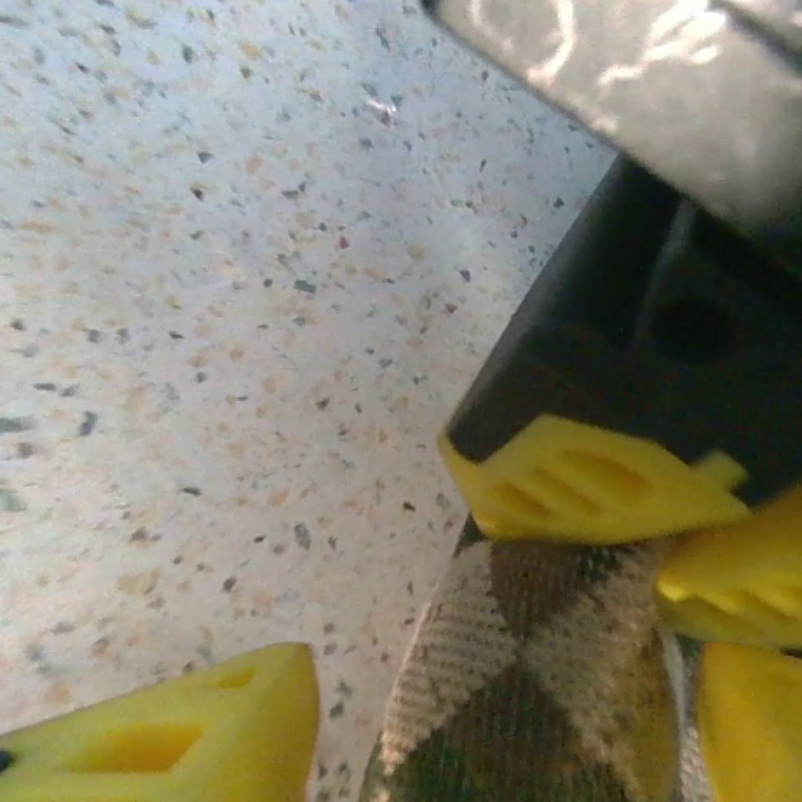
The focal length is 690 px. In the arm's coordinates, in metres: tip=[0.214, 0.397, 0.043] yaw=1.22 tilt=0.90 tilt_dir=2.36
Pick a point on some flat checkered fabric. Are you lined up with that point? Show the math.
Flat checkered fabric: at (539, 700)
Going straight down, the gripper lands at: (508, 679)
Offset right in the picture ≈ 0.001 m
Offset up in the picture ≈ -0.002 m
Picture right, in the arm's axes = (cos(yaw), sin(yaw)) = (cos(1.22), sin(1.22)) = (0.344, 0.939)
Picture up, in the arm's axes = (-sin(yaw), cos(yaw)) = (-0.939, 0.344)
Move = offset right × picture right + offset up × picture up = 0.001 × (0.344, 0.939) + (-0.002) × (-0.939, 0.344) = (0.002, 0.000) m
Goal = tip + move = (0.214, 0.397) + (0.002, 0.000) = (0.216, 0.397) m
Distance to move = √(0.002² + 0.000²) = 0.002 m
Lined up (within 0.02 m)? 0.002 < 0.02, so yes
